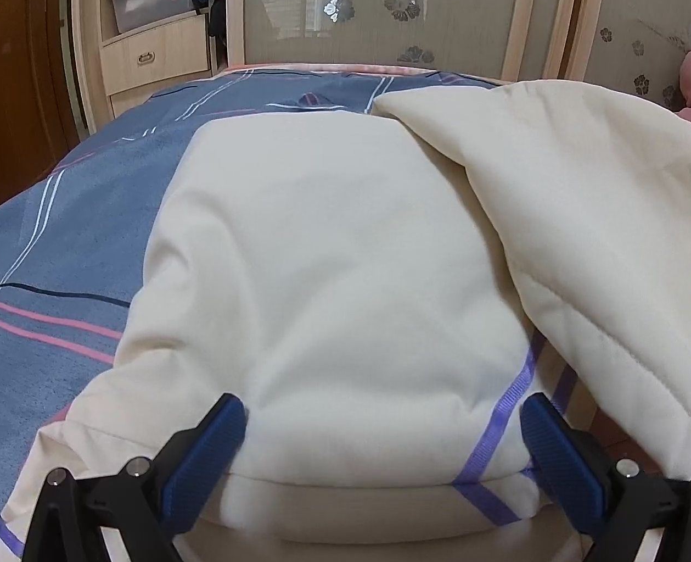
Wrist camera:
Give me the depth of the cream padded jacket at (326, 282). (Unit: centimeters)
Answer:
I'd say 13.7 cm.
Estimate the distance that separates the spot at pixel (177, 457) and the wardrobe at (409, 12). (Unit: centimeters)
Answer:
It comes to 102.7 cm.
I'd like to know which is nearer the camera: the spot at pixel (302, 72) or the spot at pixel (343, 361).
Answer:
It's the spot at pixel (343, 361).
Would you say the spot at pixel (177, 457) sits under 3 cm away from the camera? Write 1 for yes and 0 for no.
Answer:
0
Is the gap between the camera and the spot at pixel (473, 145) smaller than 30 cm? Write 1 for yes and 0 for no.
Answer:
1
